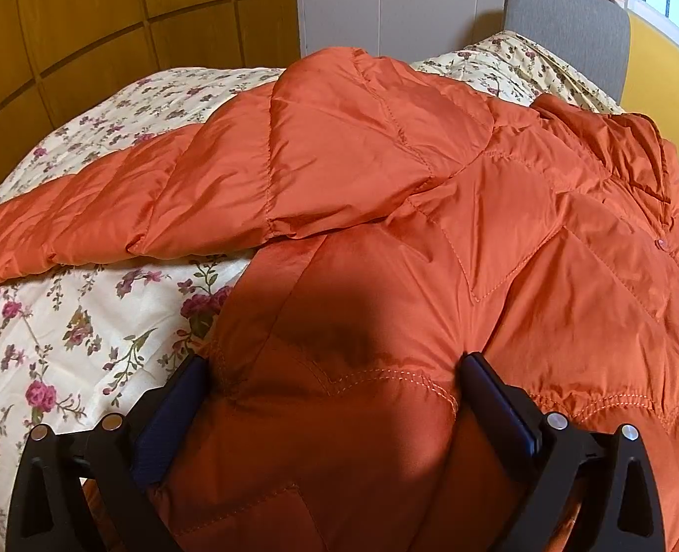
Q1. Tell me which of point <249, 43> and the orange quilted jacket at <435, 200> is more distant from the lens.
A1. Point <249, 43> is further away.

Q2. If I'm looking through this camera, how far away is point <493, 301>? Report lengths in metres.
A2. 0.112 metres or so.

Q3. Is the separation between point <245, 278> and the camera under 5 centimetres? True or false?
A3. False.

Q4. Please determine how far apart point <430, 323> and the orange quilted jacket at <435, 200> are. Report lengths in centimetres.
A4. ~5.8 centimetres

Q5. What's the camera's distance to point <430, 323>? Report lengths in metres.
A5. The depth is 0.100 metres.

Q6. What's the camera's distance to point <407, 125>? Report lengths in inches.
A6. 5.6 inches from the camera.

